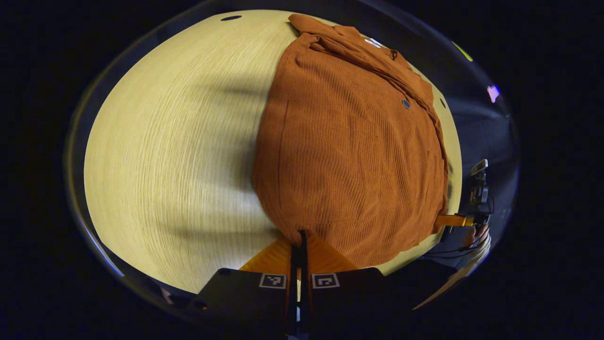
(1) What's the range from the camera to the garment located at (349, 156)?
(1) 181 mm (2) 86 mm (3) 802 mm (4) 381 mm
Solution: 1
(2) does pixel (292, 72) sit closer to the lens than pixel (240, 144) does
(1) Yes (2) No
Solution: 2
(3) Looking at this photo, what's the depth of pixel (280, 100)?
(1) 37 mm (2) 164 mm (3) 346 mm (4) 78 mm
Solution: 2
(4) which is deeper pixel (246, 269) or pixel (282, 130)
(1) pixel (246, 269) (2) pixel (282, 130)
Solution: 2
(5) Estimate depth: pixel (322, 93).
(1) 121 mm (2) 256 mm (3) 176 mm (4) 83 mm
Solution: 3
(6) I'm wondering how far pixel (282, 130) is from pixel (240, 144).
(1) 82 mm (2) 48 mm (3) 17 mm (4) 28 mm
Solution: 2
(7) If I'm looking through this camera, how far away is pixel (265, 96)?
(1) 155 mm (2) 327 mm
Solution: 1
